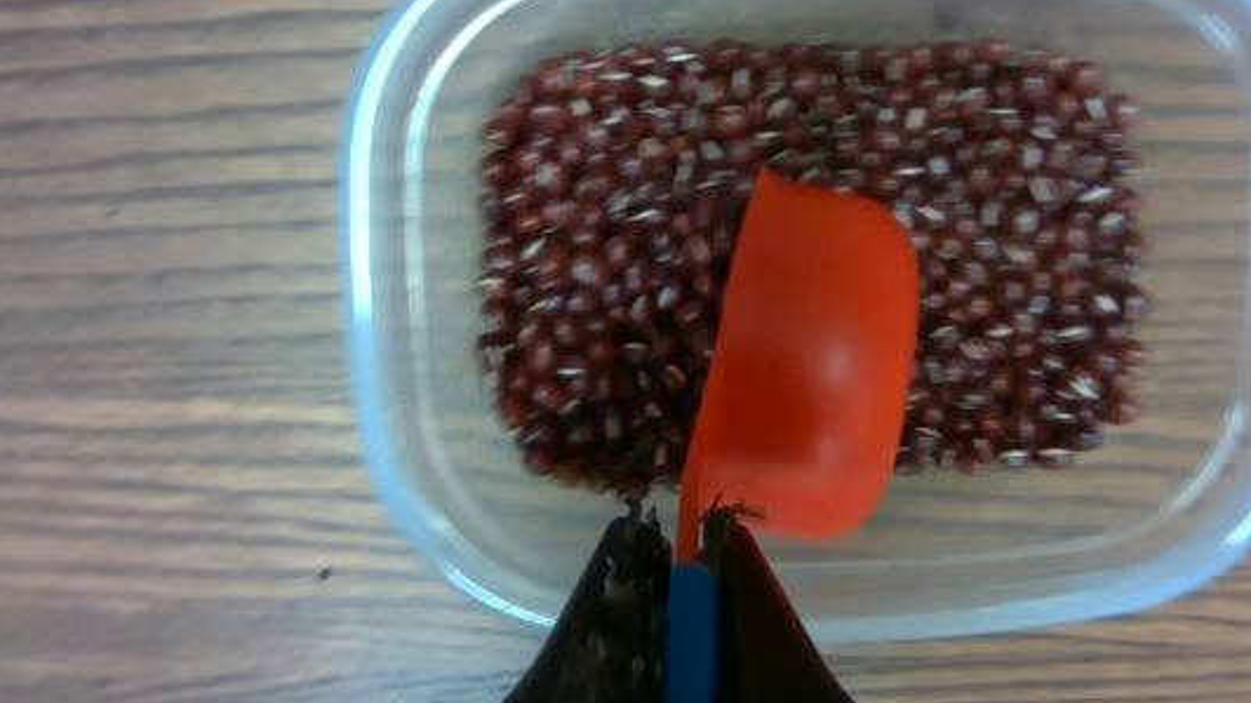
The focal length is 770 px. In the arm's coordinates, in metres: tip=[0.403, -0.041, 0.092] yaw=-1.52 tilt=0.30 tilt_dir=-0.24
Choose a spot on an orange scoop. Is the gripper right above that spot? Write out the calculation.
Orange scoop: at (805, 398)
Going straight down, the gripper lands at: (676, 408)
Gap right in the picture: about 0.020 m
Gap up in the picture: about 0.011 m
Picture right, in the arm's axes = (cos(yaw), sin(yaw)) = (cos(-1.52), sin(-1.52)) = (0.051, -0.999)
Picture up, in the arm's axes = (-sin(yaw), cos(yaw)) = (0.999, 0.051)
Move = gap right * picture right + gap up * picture up = 0.020 * (0.051, -0.999) + 0.011 * (0.999, 0.051) = (0.012, -0.019) m
New position = tip + move = (0.403, -0.041) + (0.012, -0.019) = (0.415, -0.060) m
Length of the move = sqrt(0.012^2 + (-0.019)^2) = 0.022 m
Lined up (within 0.02 m)? 0.022 >= 0.02, so no
